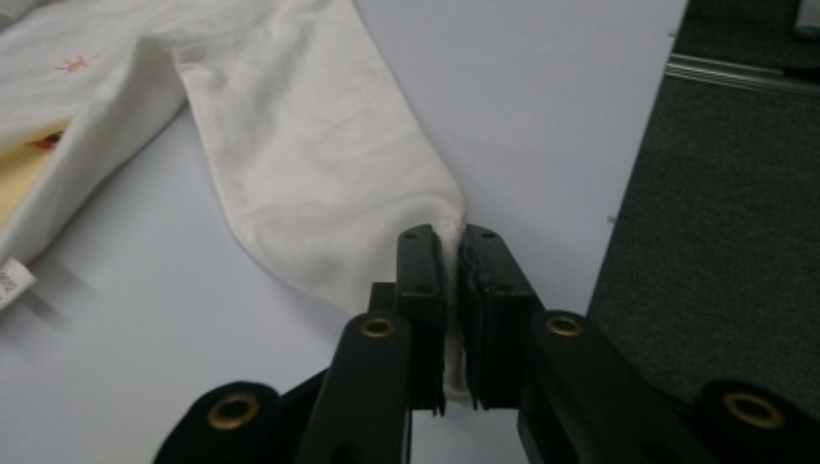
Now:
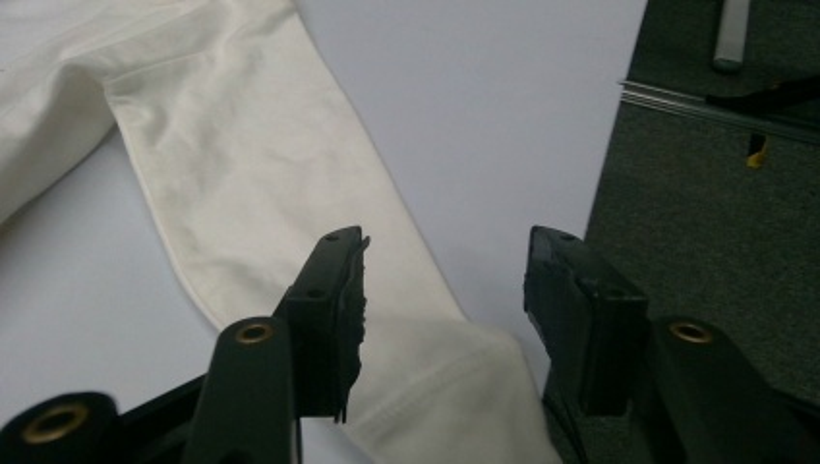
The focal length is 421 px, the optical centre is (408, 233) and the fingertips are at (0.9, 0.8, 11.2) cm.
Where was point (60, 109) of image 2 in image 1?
[139, 77]
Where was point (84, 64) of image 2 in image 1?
[155, 38]
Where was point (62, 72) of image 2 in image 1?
[138, 45]
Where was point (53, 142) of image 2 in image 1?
[133, 106]
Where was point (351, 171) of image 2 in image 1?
[385, 128]
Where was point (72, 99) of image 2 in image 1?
[148, 69]
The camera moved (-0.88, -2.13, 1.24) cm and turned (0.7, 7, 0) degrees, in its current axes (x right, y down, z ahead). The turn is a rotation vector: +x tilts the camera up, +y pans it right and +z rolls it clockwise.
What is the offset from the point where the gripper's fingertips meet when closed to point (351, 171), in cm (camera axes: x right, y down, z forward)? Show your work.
Match in image 1: (385, 128)
Lens distortion: small
With the camera's turn undone = (385, 128) rotated by (-0.7, -7, 0) degrees = (333, 132)
Parallax in y = 132 - 171 = -39 px
Pixels from centre = 132 - 233 = -101 px
Depth = (focal length * move down - pixels from centre * move ahead) / parallax = (421 * (-2.13) - (-101) * 1.24) / (-39) = (-896.73 - (-125.24)) / (-39) = -771.49 / (-39) = 19.8 cm
Right of the camera = (x - centre x) * depth / focal length = (351 - 408) * 19.8 / 421 = -2.7 cm
Down from the camera = (y - centre y) * depth / focal length = (171 - 233) * 19.8 / 421 = -2.9 cm
From the fingertips = (right, down, depth) - fingertips = (-2.7, -2.9, 19.8) - (0.9, 0.8, 11.2) = (-3.6, -3.7, 8.6) cm
Between the fingers? no
